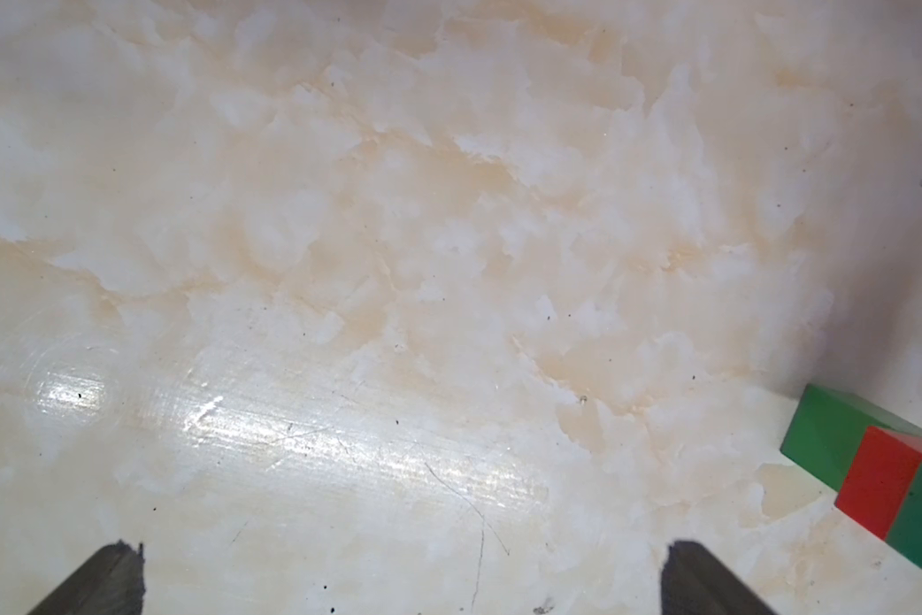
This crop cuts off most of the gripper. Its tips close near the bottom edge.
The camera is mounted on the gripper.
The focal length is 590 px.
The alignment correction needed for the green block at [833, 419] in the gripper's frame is 7.0 inches right and 3.0 inches down.
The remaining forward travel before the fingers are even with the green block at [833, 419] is 4.8 inches.
